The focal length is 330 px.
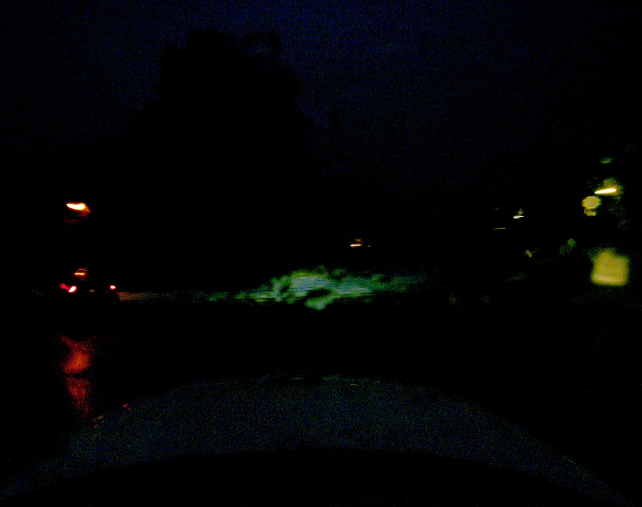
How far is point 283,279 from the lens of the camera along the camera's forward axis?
16.2 metres

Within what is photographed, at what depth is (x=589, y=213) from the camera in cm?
5279

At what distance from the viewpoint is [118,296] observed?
33.6ft

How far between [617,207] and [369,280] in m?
44.5

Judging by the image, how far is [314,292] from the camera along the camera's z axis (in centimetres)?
1230

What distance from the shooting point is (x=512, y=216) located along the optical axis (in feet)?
119

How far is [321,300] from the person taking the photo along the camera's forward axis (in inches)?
474

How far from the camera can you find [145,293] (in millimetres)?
17192

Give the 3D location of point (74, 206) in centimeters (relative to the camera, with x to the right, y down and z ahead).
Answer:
(-1736, -328, 2129)

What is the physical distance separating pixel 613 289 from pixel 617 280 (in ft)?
8.23

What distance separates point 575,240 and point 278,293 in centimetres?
5343

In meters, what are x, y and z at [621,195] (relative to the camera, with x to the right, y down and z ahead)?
(35.66, -6.83, 42.58)

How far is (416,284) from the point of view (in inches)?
531

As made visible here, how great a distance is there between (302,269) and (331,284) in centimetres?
265

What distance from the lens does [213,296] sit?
13638mm

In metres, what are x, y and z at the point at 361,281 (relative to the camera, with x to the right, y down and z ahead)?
(1.69, 1.19, 14.33)
